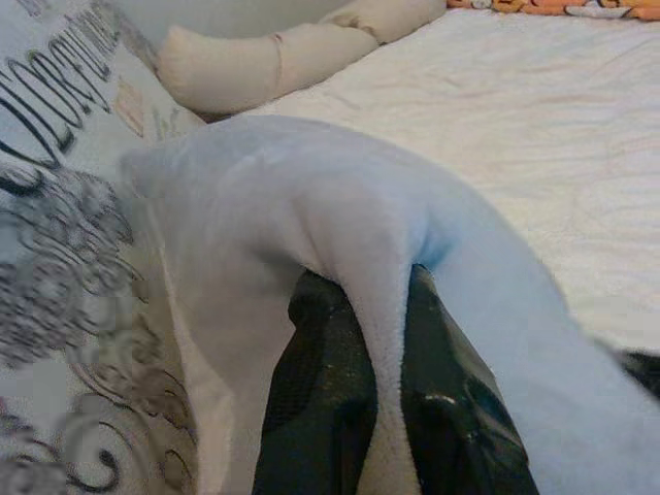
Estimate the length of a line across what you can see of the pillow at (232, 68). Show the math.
Physical size ~ 40.9 cm
Edges: (158, 70), (343, 67)
Size in the image = sqrt((343 - 158)**2 + (70 - 67)**2) = 185 px
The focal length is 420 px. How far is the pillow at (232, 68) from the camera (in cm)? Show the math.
Depth = focal length * physical size / size in the image = 420 * 40.9 / 185 = 92.9 cm
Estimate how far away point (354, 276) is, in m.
0.07
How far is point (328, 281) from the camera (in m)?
0.08
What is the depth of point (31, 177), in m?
0.22
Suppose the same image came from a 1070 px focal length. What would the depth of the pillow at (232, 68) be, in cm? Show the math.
Depth = focal length * physical size / size in the image = 1070 * 40.9 / 185 = 236.6 cm
